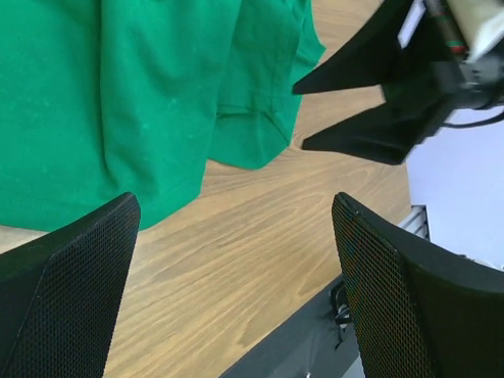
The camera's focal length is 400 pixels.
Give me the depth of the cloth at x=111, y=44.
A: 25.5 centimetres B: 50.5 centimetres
A
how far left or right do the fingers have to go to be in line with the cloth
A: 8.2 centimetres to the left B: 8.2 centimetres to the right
A
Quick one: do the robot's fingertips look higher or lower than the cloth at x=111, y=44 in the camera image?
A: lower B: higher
A
